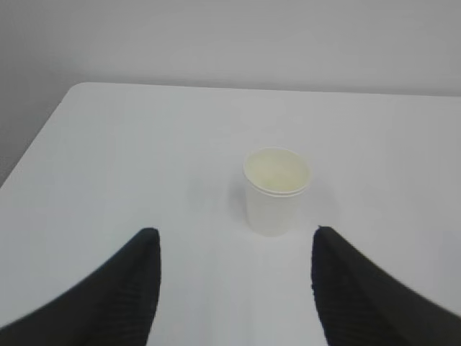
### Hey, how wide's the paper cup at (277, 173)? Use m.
Best guess: 0.060 metres.

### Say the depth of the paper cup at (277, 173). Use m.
The depth is 0.410 metres.

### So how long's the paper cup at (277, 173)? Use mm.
100 millimetres or so.

